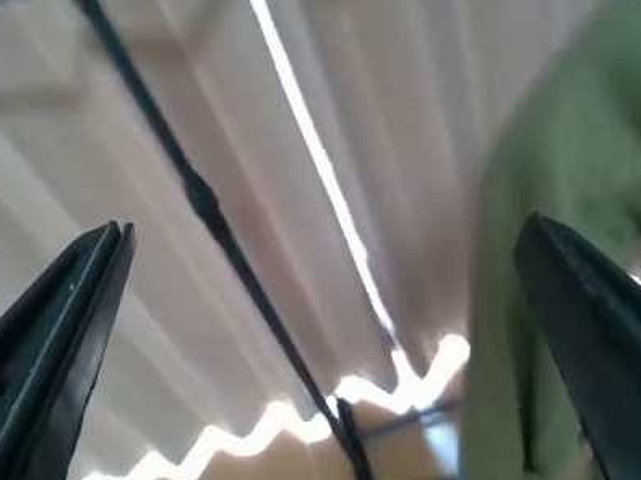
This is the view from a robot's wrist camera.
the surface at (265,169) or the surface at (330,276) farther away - the surface at (330,276)
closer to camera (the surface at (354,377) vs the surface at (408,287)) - the surface at (408,287)
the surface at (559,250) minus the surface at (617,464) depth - 27 mm
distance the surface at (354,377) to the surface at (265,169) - 648 mm
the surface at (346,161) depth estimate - 858 mm
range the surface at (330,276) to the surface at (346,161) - 275 mm
